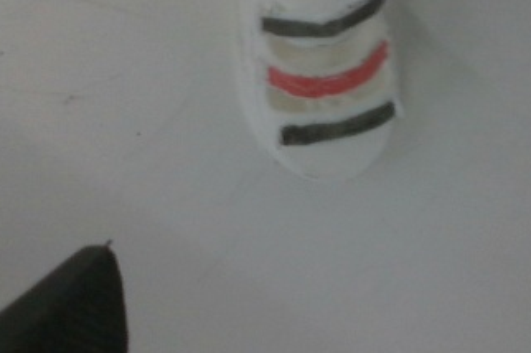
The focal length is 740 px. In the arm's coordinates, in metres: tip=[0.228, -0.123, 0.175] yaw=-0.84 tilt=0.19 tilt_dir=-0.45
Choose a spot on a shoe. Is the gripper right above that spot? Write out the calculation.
Shoe: at (315, 51)
Going straight down, the gripper lands at: (273, 69)
Gap right in the image ≈ 0.015 m
Gap up in the image ≈ 0.006 m
Image right, in the arm's axes = (cos(yaw), sin(yaw)) = (cos(-0.84), sin(-0.84)) = (0.667, -0.745)
Image up, in the arm's axes = (-sin(yaw), cos(yaw)) = (0.745, 0.667)
Move = gap right * image right + gap up * image up = 0.015 * (0.667, -0.745) + 0.006 * (0.745, 0.667) = (0.014, -0.007) m
New position = tip + move = (0.228, -0.123) + (0.014, -0.007) = (0.242, -0.130) m
Distance to move = sqrt(0.014^2 + (-0.007)^2) = 0.016 m
Lined up (within 0.02 m)? 0.016 < 0.02, so yes
